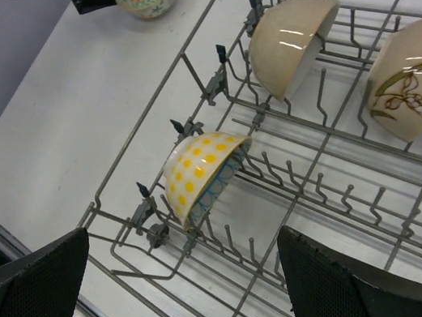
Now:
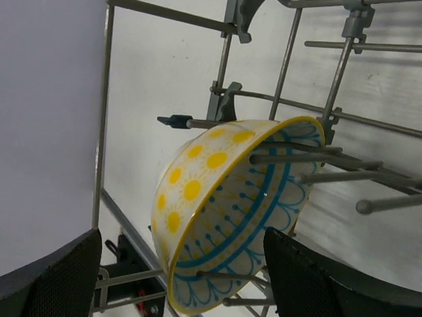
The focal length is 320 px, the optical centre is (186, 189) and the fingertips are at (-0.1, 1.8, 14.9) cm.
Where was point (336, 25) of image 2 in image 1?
[247, 117]
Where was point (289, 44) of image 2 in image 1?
[224, 116]
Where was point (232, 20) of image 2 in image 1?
[210, 92]
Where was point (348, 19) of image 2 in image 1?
[256, 116]
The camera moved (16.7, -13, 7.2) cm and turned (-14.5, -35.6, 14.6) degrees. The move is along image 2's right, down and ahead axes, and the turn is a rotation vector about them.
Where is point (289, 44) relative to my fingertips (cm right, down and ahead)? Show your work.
Same point in image 1: (224, 116)
Lens distortion: small
With the camera's turn undone = (224, 116) rotated by (14.5, 35.6, -14.6) degrees = (451, -66)
Parallax in x = 451 − 289 = 162 px
Pixels from centre = 451 − 186 = 265 px
Depth = (focal length × move right − pixels from centre × move ahead) / parallax = (320 × 16.7 − 265 × 7.2) / 162 = (5344 − 1908) / 162 = 3436 / 162 = 21.2 cm
Right of the camera = (x − centre x) × depth / focal length = (289 − 186) × 21.2 / 320 = 6.8 cm
Down from the camera = (y − centre y) × depth / focal length = (44 − 189) × 21.2 / 320 = -9.6 cm
From the fingertips = (right, down, depth) − fingertips = (6.8, -9.6, 21.2) − (-0.1, 1.8, 14.9) = (6.9, -11.4, 6.3) cm
Is that point where the fingertips would close? no
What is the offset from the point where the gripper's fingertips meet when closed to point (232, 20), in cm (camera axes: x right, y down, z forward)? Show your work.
Same point in image 1: (210, 92)
Lens distortion: small
With the camera's turn undone = (210, 92) rotated by (14.5, 35.6, -14.6) degrees = (419, -90)
Parallax in x = 419 − 232 = 187 px
Pixels from centre = 419 − 186 = 233 px
Depth = (focal length × move right − pixels from centre × move ahead) / parallax = (320 × 16.7 − 233 × 7.2) / 187 = (5344 − 1677.6) / 187 = 3666.4 / 187 = 19.6 cm
Right of the camera = (x − centre x) × depth / focal length = (232 − 186) × 19.6 / 320 = 2.8 cm
Down from the camera = (y − centre y) × depth / focal length = (20 − 189) × 19.6 / 320 = -10.4 cm
From the fingertips = (right, down, depth) − fingertips = (2.8, -10.4, 19.6) − (-0.1, 1.8, 14.9) = (2.9, -12.2, 4.7) cm
Is that point where the fingertips would close? no
